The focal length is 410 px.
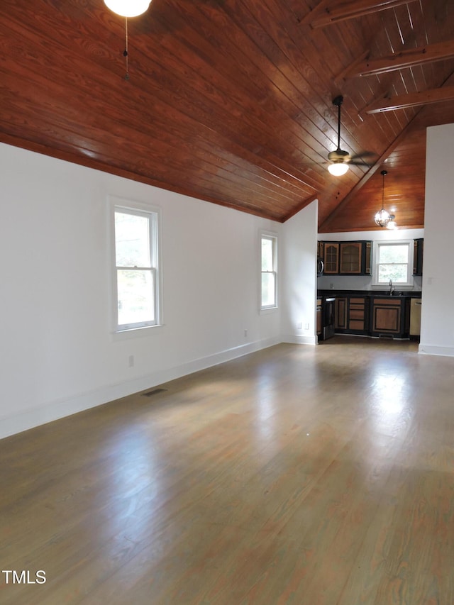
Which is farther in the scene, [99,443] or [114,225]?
[114,225]

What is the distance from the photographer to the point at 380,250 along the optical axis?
909 centimetres

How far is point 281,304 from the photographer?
7973mm

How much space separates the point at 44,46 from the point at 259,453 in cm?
308

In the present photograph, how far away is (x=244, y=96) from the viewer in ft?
13.1

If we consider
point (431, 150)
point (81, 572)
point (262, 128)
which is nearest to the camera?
point (81, 572)

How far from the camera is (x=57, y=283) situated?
3.62 metres

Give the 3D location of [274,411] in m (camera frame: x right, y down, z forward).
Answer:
(0.45, 1.03, 3.87)

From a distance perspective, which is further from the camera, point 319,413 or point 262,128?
point 262,128

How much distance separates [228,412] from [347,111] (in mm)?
4124

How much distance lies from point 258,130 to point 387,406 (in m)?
3.28

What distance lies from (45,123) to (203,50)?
137 cm

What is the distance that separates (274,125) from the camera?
474 centimetres

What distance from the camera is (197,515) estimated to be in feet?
7.20

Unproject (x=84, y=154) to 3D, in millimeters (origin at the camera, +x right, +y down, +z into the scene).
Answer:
(-1315, -1364, 3783)

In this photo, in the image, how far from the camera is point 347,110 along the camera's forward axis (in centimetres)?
530

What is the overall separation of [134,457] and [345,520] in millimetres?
1487

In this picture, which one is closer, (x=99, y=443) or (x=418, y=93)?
(x=99, y=443)

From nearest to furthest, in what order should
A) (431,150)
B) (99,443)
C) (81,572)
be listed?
(81,572) → (99,443) → (431,150)

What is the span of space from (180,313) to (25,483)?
2928mm

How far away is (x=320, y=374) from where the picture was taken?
5.38 meters

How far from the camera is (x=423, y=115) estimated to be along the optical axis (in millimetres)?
6590

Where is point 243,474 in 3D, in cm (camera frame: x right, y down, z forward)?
(11, 112, 266)
